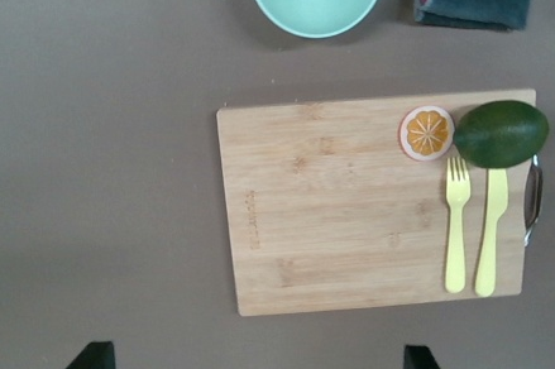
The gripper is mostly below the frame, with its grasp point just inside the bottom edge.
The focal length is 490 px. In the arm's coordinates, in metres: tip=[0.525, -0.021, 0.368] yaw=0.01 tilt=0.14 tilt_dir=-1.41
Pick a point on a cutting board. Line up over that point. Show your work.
Cutting board: pixel (339, 217)
Spot straight below the gripper: (275, 150)
Error right in the image ~ 0.068 m
Error up in the image ~ -0.077 m
Image right, in the arm's axes = (cos(yaw), sin(yaw)) = (cos(0.01), sin(0.01)) = (1.000, 0.010)
Image up, in the arm's axes = (-sin(yaw), cos(yaw)) = (-0.010, 1.000)
Move = error right * image right + error up * image up = 0.068 * (1.000, 0.010) + (-0.077) * (-0.010, 1.000) = (0.069, -0.076) m
Target = tip + move = (0.525, -0.021) + (0.069, -0.076) = (0.594, -0.097) m
Length of the move = sqrt(0.069**2 + (-0.076)**2) = 0.103 m
Lined up already (within 0.02 m)? 0.103 >= 0.02, so no
